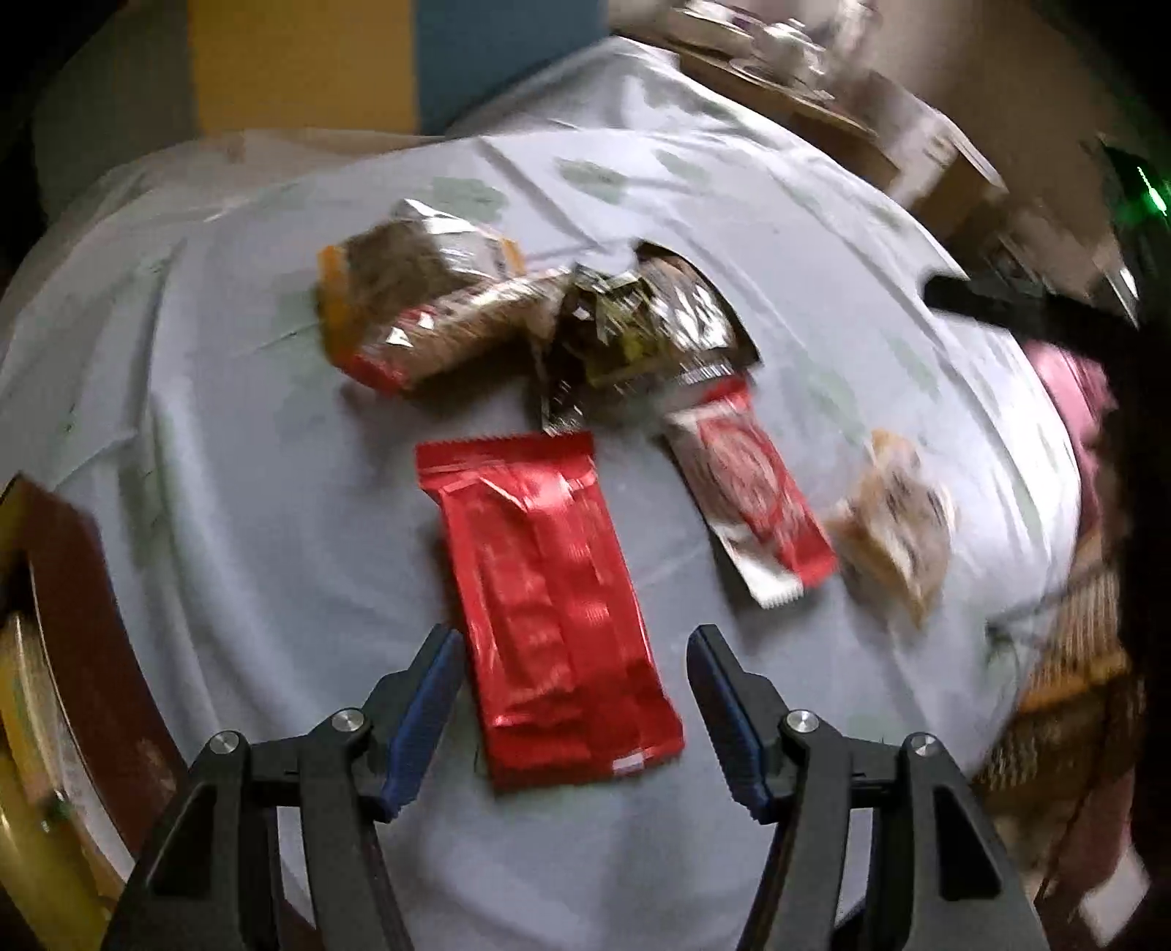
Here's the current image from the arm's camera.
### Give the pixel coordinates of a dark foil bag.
645,322

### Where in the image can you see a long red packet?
546,600

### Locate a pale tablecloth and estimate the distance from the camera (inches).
220,410, 5.6 inches

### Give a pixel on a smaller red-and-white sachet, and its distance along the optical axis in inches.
754,483, 6.3 inches

